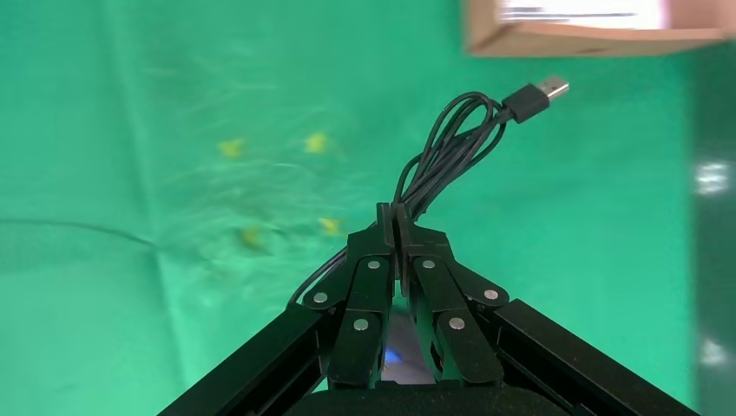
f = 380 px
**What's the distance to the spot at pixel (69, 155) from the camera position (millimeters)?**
245

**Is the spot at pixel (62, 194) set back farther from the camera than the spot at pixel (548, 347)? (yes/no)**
yes

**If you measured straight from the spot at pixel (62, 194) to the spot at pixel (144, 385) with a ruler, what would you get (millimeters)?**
144

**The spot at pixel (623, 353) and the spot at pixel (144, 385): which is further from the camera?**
spot at pixel (623, 353)

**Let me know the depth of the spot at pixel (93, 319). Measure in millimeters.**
258

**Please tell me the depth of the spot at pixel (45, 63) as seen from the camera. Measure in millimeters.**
236

